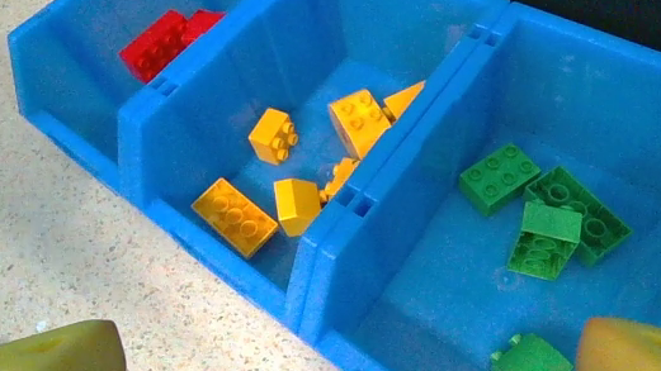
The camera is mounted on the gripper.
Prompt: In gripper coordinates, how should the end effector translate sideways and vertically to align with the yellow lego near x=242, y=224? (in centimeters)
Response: Move 7 cm to the left and 13 cm down.

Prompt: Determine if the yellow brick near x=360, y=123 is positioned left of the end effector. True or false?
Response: False

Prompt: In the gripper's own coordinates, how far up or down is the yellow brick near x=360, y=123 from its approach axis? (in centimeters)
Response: The gripper should go 6 cm down.

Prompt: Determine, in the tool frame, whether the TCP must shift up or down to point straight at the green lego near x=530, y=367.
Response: In the gripper's frame, the vertical direction toward the green lego near x=530, y=367 is down.

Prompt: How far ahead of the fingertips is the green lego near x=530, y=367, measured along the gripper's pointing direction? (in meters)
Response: Still 0.13 m.

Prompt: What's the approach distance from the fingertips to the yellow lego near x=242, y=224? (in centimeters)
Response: I'd say 23 cm.

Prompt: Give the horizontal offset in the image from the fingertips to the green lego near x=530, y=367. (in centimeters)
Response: 10 cm to the right, approximately.

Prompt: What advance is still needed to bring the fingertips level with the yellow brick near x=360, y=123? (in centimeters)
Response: 27 cm along the approach axis.

